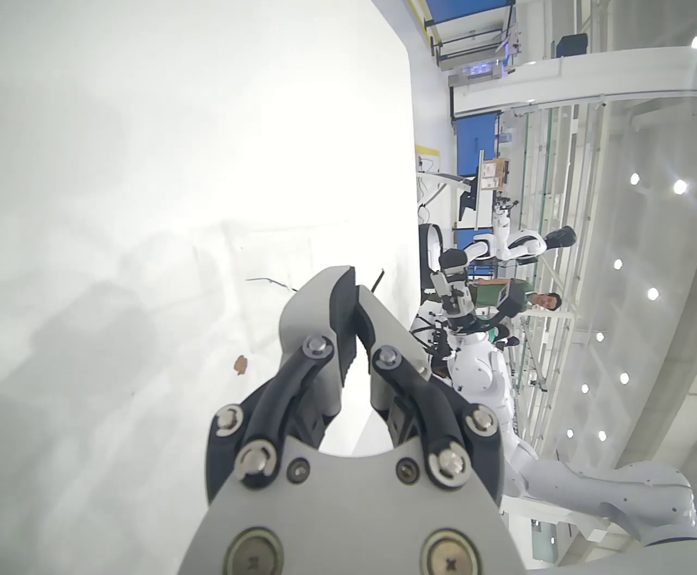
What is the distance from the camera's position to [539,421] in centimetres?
562.2

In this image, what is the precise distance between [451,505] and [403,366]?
0.039 metres

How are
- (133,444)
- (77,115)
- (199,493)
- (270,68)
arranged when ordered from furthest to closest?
1. (270,68)
2. (199,493)
3. (133,444)
4. (77,115)

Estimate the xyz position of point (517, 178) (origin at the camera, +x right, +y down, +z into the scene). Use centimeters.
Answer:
(324.7, -217.6, 507.4)

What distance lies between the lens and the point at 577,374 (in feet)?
17.115

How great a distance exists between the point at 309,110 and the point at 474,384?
0.529 m

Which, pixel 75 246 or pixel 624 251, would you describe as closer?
pixel 75 246

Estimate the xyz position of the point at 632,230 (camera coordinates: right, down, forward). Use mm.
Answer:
(4767, -973, 4109)

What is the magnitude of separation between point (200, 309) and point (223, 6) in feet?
0.611

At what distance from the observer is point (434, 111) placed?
11.898 ft

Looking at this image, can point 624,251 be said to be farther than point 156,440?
Yes

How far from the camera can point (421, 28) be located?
2894 millimetres

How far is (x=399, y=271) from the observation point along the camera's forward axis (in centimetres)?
52.4

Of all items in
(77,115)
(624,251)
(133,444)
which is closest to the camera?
(77,115)

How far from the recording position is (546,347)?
5.397 meters

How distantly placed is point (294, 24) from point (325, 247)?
19.4 centimetres

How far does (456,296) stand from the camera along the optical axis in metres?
0.487

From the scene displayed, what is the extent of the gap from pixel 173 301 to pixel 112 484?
8.8 centimetres

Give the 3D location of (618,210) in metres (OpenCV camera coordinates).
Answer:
(4.754, -1.374, 4.347)

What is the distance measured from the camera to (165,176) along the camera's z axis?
0.129 metres

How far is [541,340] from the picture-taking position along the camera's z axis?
5404 millimetres

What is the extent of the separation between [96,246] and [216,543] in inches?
4.80
